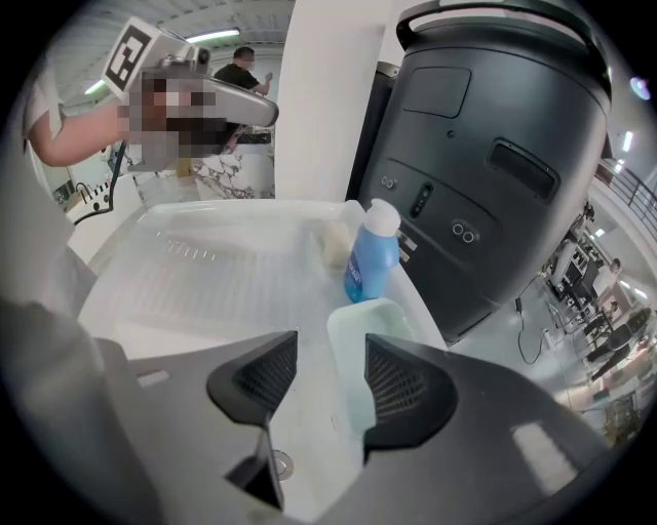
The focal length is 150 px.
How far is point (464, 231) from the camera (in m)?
0.248
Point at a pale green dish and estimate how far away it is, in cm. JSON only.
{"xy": [357, 359], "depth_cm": 13.8}
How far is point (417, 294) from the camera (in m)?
0.165
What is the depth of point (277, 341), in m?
0.090
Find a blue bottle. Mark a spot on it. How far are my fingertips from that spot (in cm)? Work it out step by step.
Where the fingertips would meet: at (322, 331), depth ≈ 10.7 cm
Blue bottle: at (371, 256), depth ≈ 13.1 cm
Ahead = object depth - fingertip depth = 13.1 - 10.7 = 2.4 cm
Right of the fingertips ≈ 4.0 cm
Down from the fingertips ≈ -5.4 cm
Distance = sqrt(ahead^2 + right^2 + down^2) = sqrt(2.4^2 + 4.0^2 + (-5.4)^2) = 7.1 cm
